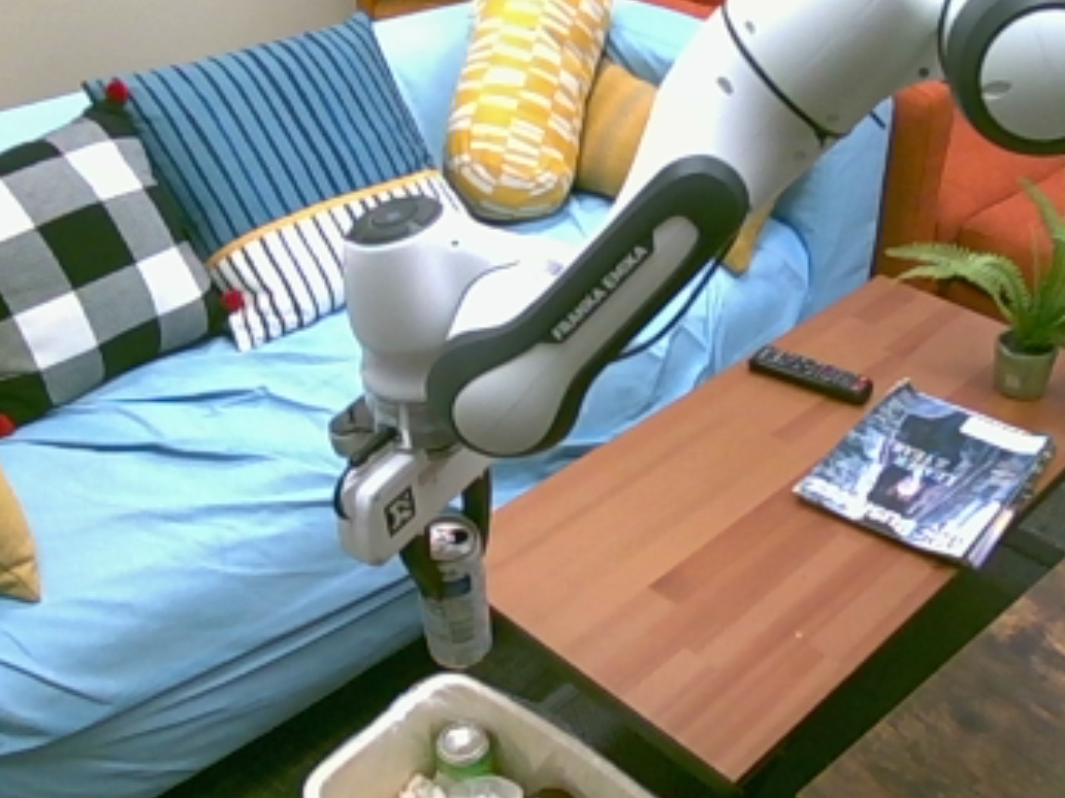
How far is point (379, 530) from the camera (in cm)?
92.4
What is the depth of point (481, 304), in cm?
83.0
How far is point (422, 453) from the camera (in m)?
0.942
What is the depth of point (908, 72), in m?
0.742
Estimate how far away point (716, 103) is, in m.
0.736
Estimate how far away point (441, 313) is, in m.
0.867
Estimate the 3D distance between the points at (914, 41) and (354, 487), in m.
0.495
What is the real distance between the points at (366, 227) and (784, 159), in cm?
29.4
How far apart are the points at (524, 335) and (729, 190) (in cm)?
15.6
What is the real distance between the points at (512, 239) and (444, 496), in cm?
22.9
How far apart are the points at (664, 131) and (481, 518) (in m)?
0.433
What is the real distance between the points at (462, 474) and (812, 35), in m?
0.464
